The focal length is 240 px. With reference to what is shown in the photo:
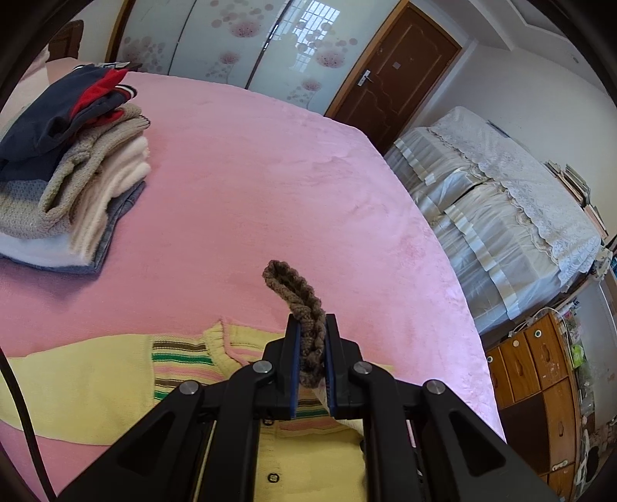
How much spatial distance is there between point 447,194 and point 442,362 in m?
1.155

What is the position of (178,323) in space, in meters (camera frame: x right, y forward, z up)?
(-0.157, 0.251, -0.074)

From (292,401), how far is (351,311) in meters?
0.328

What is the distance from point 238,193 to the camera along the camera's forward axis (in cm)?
44.3

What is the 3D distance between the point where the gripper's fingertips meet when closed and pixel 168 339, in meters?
0.178

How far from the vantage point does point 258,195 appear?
464 millimetres

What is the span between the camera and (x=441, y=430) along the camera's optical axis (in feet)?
0.137

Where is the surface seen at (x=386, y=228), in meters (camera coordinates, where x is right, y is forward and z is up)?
(0.211, 0.607, 0.089)

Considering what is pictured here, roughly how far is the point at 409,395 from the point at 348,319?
0.313 metres

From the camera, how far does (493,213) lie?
92.0 cm

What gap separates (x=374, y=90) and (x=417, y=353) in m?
2.724

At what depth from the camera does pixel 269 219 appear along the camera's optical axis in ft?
1.421

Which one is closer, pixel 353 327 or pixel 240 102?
pixel 353 327

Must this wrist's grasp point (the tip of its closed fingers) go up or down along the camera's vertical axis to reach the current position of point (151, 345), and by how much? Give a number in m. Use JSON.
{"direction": "down", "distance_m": 0.054}

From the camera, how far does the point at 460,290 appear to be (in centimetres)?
60.9

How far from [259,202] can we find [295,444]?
0.414 metres

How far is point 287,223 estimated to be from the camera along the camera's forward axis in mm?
446

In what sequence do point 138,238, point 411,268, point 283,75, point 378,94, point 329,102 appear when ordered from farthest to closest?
point 378,94 → point 329,102 → point 283,75 → point 411,268 → point 138,238

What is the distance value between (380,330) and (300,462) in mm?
252

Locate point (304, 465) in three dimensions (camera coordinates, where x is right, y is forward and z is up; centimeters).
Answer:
(-0.3, 19.5, -23.2)

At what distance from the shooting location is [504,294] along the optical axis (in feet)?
2.642

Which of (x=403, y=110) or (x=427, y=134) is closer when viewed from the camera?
(x=427, y=134)

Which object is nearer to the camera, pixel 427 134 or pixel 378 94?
pixel 427 134

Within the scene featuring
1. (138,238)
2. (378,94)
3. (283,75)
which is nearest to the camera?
(138,238)

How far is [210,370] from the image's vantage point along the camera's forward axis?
0.719 feet

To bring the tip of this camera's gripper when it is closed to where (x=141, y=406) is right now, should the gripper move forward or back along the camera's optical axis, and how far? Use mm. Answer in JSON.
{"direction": "forward", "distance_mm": 30}

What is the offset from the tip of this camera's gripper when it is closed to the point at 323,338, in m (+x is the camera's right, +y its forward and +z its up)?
(0.007, -0.032, 0.002)
